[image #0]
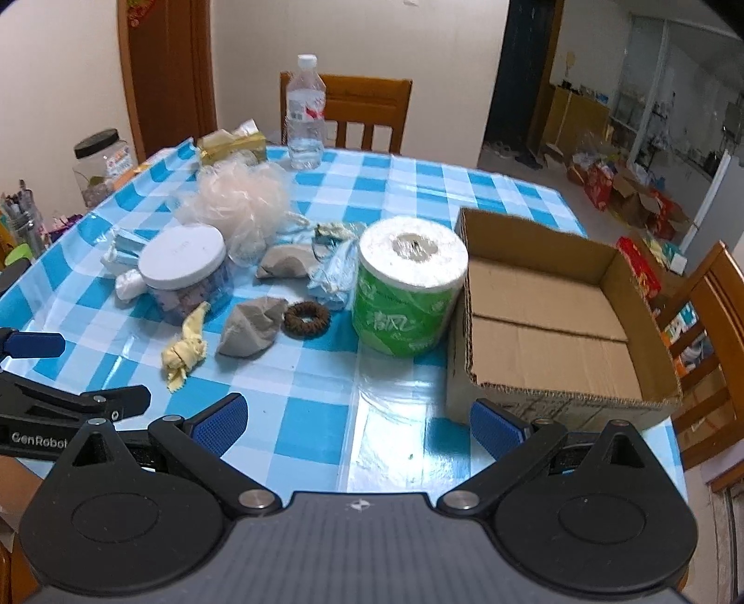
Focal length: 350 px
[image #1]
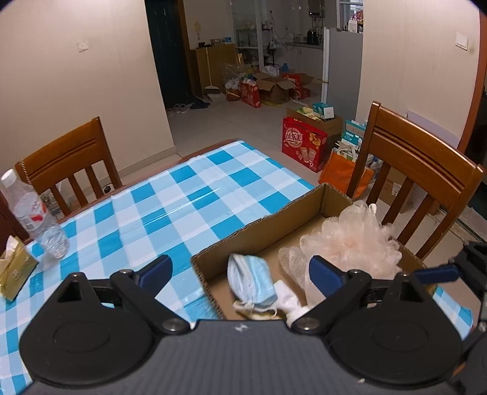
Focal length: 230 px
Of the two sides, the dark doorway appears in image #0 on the right.
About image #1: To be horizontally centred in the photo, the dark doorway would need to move right.
